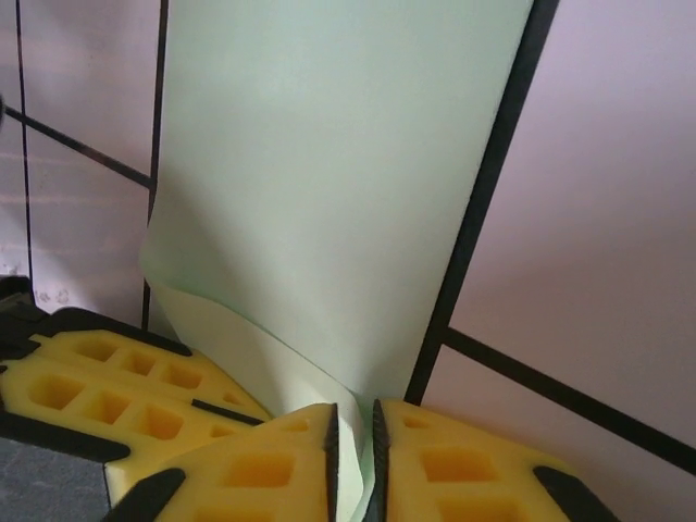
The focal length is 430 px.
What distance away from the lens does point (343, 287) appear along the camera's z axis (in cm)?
9.6

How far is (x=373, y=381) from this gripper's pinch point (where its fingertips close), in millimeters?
10

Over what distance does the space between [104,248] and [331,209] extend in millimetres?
109

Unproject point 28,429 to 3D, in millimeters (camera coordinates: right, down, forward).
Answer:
(-63, 32, 84)

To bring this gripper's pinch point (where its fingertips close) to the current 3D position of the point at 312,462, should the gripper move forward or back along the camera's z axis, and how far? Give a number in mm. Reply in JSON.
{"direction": "back", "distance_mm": 27}

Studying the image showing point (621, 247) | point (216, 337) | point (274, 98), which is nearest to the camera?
point (621, 247)

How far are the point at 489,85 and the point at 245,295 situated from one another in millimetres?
78

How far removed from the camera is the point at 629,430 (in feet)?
0.222

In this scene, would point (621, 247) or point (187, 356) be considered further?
point (187, 356)

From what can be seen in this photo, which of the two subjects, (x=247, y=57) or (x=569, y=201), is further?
(x=247, y=57)

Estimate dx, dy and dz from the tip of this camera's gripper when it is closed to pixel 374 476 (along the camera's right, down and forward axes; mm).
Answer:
(4, 15, 7)

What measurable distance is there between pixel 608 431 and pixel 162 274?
0.126 meters

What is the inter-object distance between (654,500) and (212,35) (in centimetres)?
13.2

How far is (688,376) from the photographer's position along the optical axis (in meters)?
0.062

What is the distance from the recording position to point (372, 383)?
9.6 centimetres

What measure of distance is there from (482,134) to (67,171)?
0.163 metres

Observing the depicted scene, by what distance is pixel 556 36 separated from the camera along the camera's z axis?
6.4 centimetres

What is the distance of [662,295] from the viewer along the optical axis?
6.2 centimetres

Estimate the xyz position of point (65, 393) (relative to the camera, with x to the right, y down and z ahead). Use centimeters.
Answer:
(-6.7, 3.0, 10.2)

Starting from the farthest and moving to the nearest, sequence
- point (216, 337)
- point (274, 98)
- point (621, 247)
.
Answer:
1. point (216, 337)
2. point (274, 98)
3. point (621, 247)

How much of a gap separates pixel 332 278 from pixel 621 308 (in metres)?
0.056

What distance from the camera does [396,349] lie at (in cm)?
9.1

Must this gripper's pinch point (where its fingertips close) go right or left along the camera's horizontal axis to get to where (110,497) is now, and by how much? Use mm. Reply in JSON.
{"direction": "left", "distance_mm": 49}

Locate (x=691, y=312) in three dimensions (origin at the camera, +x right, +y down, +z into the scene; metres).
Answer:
(0.049, 0.007, 0.061)

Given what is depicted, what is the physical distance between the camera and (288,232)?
0.103m

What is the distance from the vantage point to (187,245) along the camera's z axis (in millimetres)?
128

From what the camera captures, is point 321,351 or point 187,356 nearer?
point 321,351
